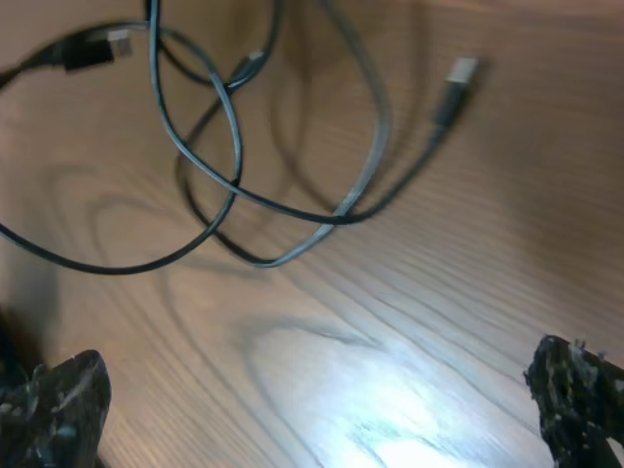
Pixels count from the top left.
please estimate depth for the surface at x=297, y=203
I need it in centimetres. Tell me briefly.
Answer:
Depth: 26.0cm.
please estimate depth for the surface at x=207, y=48
I need it in centimetres. Tell me briefly.
Answer:
Depth: 31.9cm.
please estimate depth for the surface at x=20, y=310
I need it in centimetres. Tell me briefly.
Answer:
Depth: 42.8cm.
please estimate depth for the surface at x=207, y=99
I need it in centimetres. Tell me briefly.
Answer:
Depth: 31.3cm.
please estimate depth for the surface at x=122, y=209
I need it in centimetres. Tell me briefly.
Answer:
Depth: 35.4cm.
please estimate depth for the surface at x=623, y=177
I need it in centimetres. Tell me briefly.
Answer:
Depth: 17.4cm.
I'd like the distance from the camera to the surface at x=527, y=31. I need it in centimetres. Tell me briefly.
Answer:
Approximately 20.0cm.
